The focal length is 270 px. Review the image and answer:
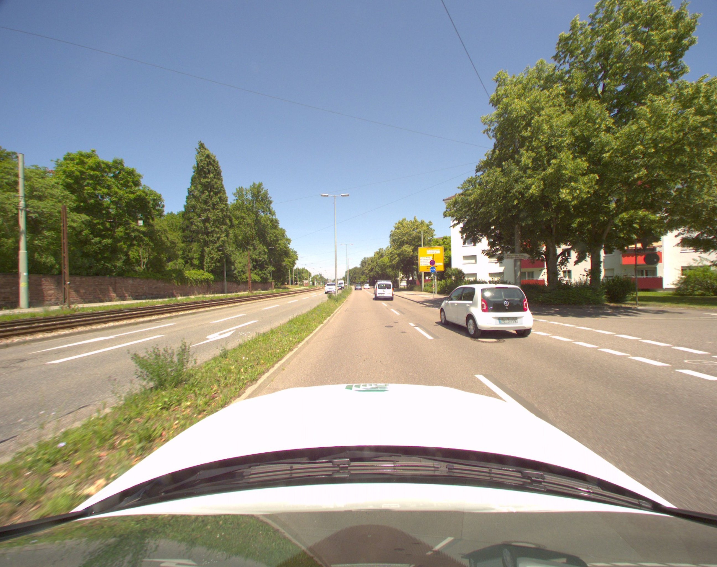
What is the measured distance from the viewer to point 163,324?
36.6 feet

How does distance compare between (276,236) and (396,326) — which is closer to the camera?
(396,326)

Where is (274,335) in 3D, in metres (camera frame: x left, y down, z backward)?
(2.35, 1.39, -7.08)

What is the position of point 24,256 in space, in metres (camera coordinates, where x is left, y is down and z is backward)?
(22.87, -1.69, -18.10)

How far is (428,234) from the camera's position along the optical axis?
51.9 metres

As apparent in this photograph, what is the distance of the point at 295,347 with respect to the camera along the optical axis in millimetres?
5905

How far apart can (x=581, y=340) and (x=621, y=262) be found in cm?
3362

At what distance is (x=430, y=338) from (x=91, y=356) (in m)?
7.89

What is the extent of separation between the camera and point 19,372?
16.0ft

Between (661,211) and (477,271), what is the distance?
25454mm

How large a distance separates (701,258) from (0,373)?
135 feet

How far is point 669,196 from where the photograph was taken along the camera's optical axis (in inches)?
406

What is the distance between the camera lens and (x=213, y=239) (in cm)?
4029

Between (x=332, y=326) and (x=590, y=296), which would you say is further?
(x=590, y=296)

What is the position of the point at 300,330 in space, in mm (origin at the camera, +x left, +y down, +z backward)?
(1811, 1362, -7685)

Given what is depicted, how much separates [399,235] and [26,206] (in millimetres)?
40406

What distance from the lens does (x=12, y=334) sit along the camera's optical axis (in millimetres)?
8779

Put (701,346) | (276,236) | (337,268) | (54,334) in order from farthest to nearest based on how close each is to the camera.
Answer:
(276,236) > (337,268) > (54,334) > (701,346)

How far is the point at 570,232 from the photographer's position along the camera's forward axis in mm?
17694

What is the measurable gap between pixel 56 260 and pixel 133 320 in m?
15.4

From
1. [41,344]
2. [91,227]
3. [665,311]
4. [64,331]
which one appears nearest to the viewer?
[41,344]

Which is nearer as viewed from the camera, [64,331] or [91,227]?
[64,331]

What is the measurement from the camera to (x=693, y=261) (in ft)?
91.4
